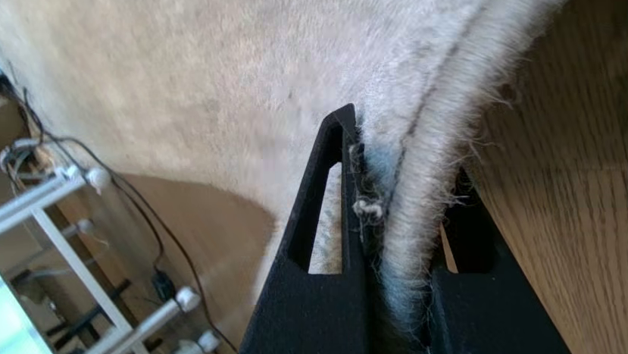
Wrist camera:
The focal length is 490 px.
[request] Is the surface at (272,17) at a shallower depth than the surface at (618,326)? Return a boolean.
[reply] False
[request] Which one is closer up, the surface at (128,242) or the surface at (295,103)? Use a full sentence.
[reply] Of the surface at (295,103) and the surface at (128,242), the one nearer the lens is the surface at (295,103).
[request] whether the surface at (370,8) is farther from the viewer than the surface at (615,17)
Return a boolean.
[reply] True
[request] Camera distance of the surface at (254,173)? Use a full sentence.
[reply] From where the picture was taken, the surface at (254,173) is about 56.0 cm away.
